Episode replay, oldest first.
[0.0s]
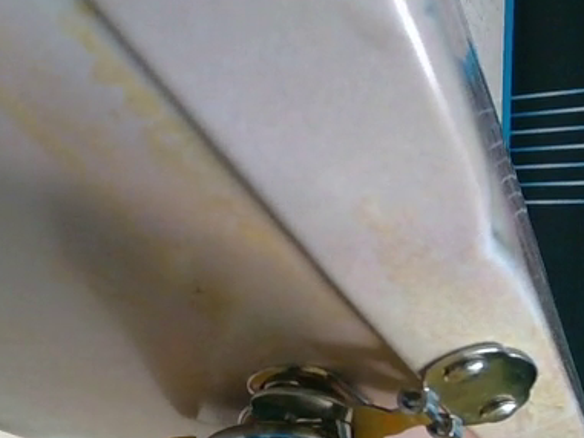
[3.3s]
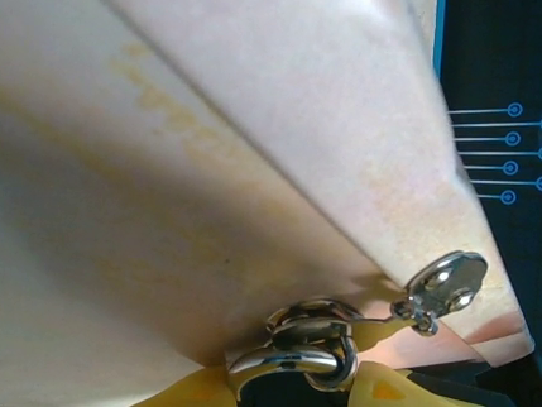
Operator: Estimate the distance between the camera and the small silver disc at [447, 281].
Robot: 7 cm
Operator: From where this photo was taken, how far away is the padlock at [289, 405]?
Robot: 8 cm
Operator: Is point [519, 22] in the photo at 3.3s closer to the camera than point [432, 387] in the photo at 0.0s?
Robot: no
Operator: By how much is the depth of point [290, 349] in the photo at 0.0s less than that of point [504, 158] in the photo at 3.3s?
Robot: 54 cm
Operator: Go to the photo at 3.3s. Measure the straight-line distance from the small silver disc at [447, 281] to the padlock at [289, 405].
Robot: 3 cm
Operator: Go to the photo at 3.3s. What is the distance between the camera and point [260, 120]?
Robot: 4 cm
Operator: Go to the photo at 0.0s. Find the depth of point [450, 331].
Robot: 7 cm
